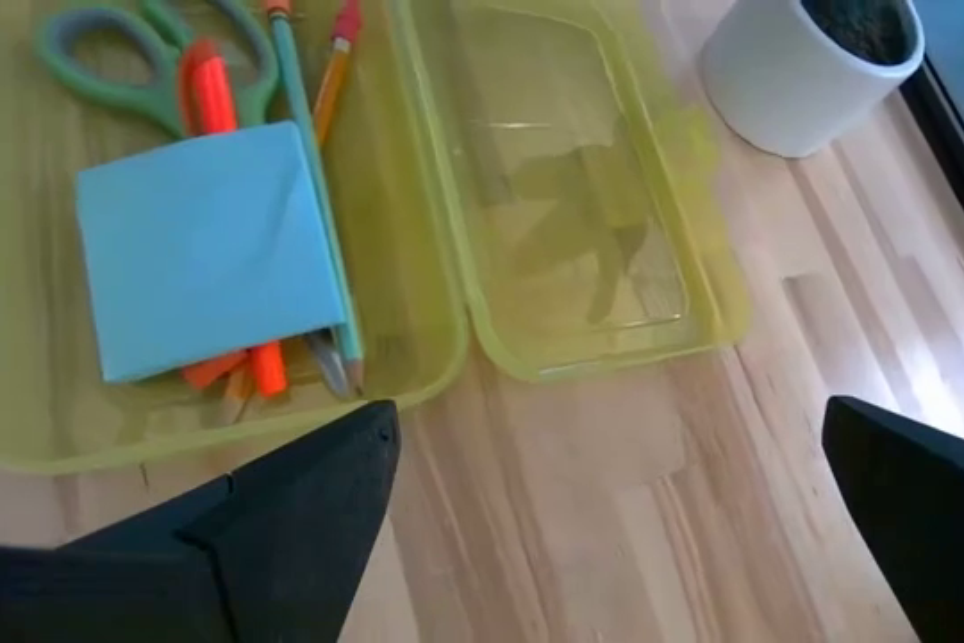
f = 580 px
Trimming the picture strip by strip from its top, does the light-blue notepad at pixel (206, 252) survive longer than the orange pen at pixel (206, 90)?
Answer:
Yes
In a sideways sweep starting at the far left edge of the camera view, does the gripper line up with the wooden pencil at pixel (334, 81) before or after its current spot?
Answer:
Before
Sideways bump of the orange pen at pixel (206, 90) with the gripper: trailing edge is right or left, camera view?
Answer:
Right
